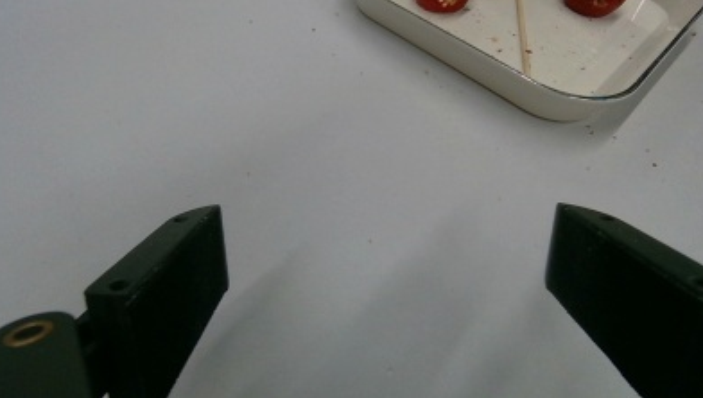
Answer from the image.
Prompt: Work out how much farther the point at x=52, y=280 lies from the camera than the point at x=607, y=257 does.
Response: 40 mm.

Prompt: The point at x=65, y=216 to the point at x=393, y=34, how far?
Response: 161 mm.

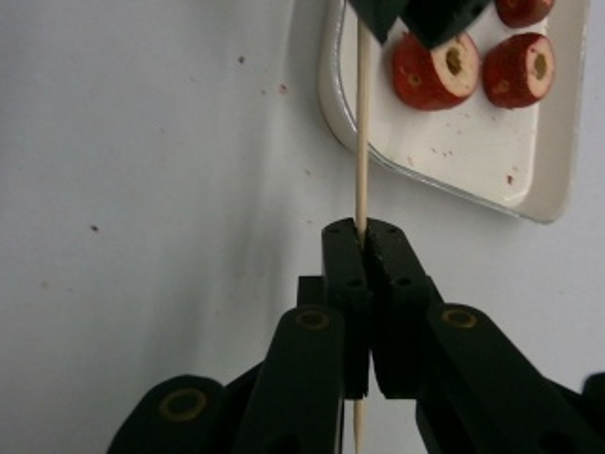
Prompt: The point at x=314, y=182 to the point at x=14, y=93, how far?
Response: 80 mm.

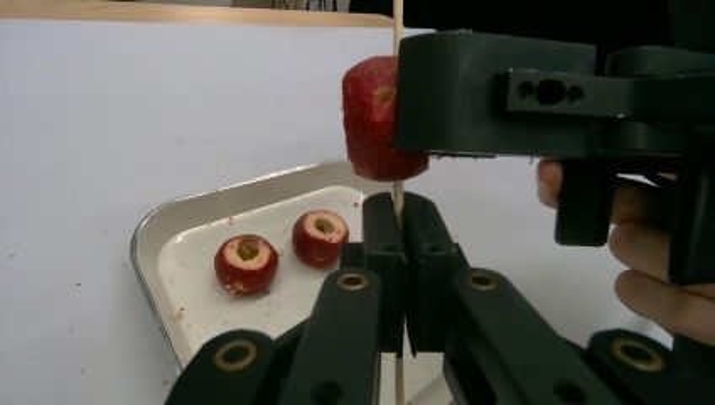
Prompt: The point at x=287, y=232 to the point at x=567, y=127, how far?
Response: 162 mm.

